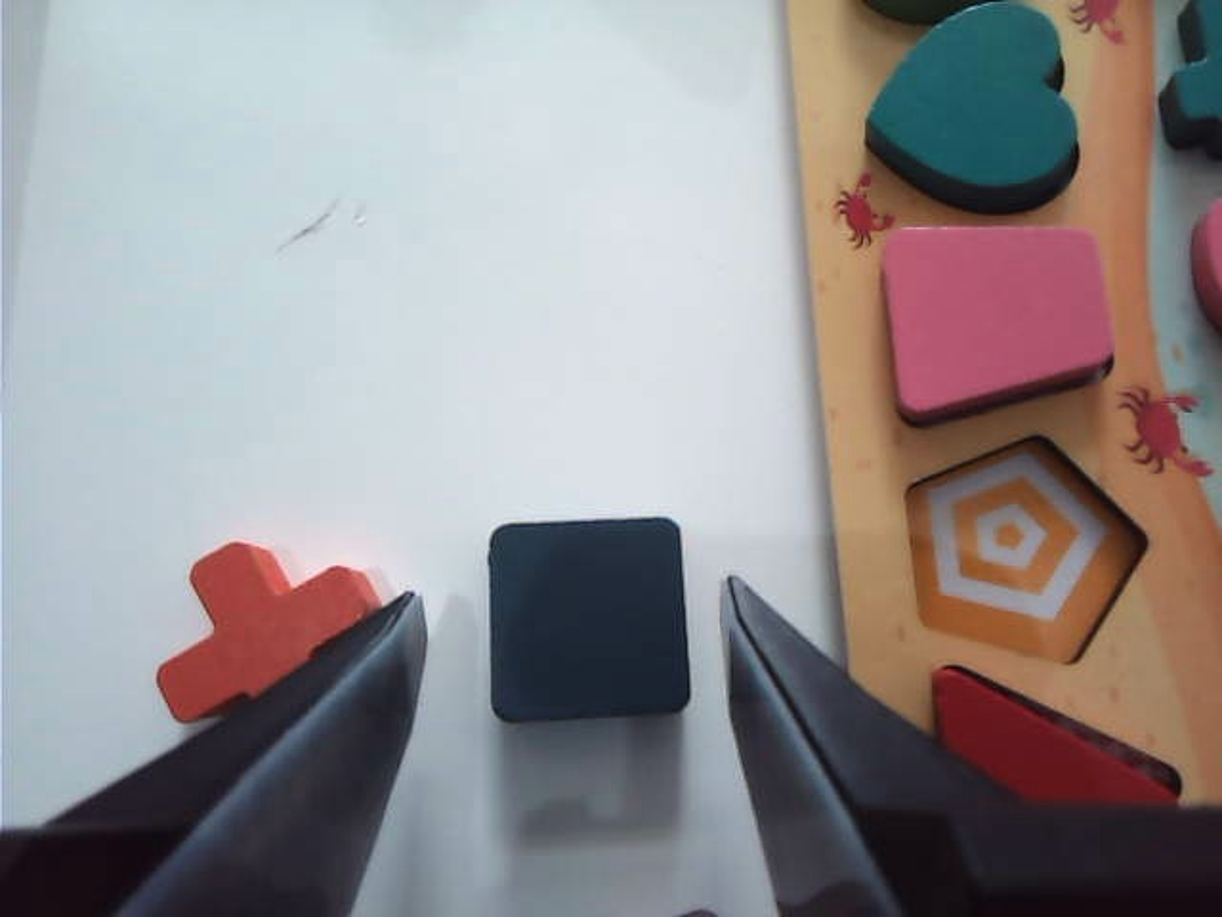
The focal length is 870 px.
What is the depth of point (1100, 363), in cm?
15.0
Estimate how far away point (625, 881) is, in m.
0.158
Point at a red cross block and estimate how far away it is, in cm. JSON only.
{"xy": [258, 627], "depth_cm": 14.8}
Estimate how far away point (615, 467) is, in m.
0.173
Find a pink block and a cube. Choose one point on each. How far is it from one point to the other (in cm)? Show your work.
Pink block: pixel (999, 321), depth ~ 15.4 cm
Cube: pixel (590, 616), depth ~ 13.5 cm
Difference in the image plane ~ 8.7 cm
Depth difference = 15.4 - 13.5 = 1.9 cm
Straight-line distance = sqrt(difference in the image plane**2 + depth difference**2) = sqrt(8.7**2 + 1.9**2) = 8.9 cm
